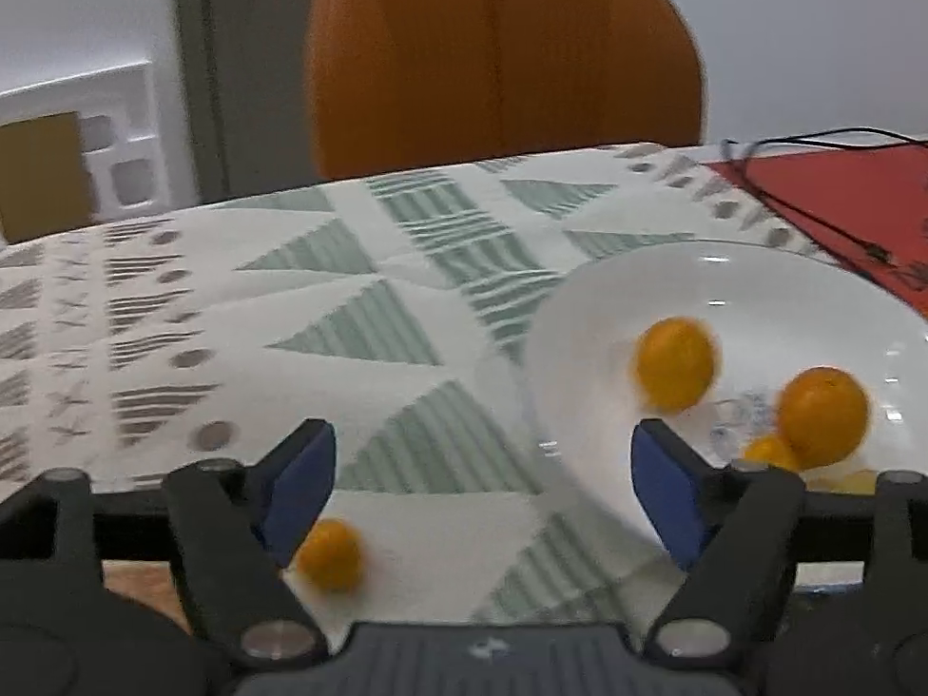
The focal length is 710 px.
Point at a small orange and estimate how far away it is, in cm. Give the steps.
Location: (671, 361)
Endpoints: (636, 381), (715, 345)
Apparent size = √((715 - 636)² + (381 - 345)²) = 87 px
Physical size ≈ 3.6 cm
Depth = focal length · physical size / apparent size = 710 · 3.6 / 87 = 29.4 cm
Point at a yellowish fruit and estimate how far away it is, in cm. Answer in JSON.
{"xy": [328, 559], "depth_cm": 21.2}
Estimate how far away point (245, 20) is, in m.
1.468
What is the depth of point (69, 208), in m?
1.436
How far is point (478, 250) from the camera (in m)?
0.400
